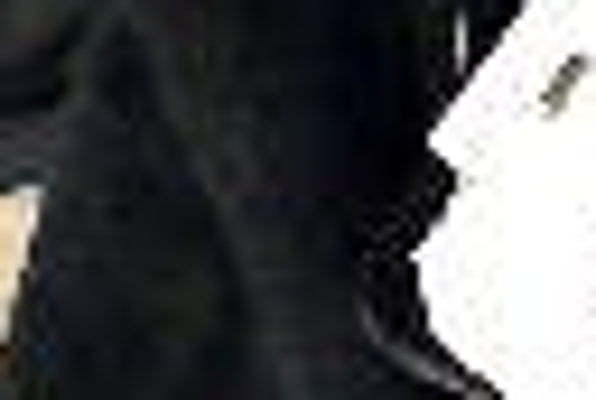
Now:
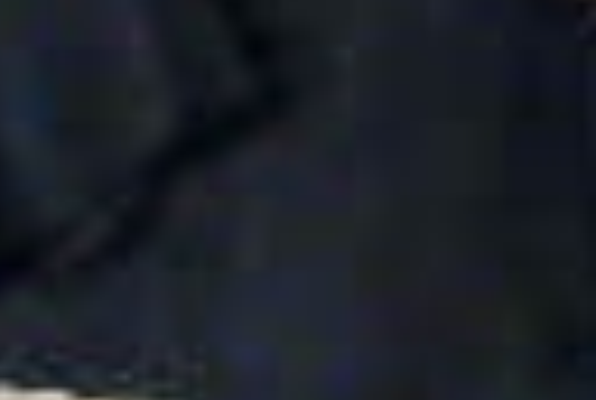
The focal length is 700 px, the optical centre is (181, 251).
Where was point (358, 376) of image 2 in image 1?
moved
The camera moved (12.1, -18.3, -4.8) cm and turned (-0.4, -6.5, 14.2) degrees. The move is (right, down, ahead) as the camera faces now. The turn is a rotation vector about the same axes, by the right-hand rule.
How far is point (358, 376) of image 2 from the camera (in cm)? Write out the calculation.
Match in image 1: it moved, so can't triangulate
Depth by eye ≈ 21.3 cm
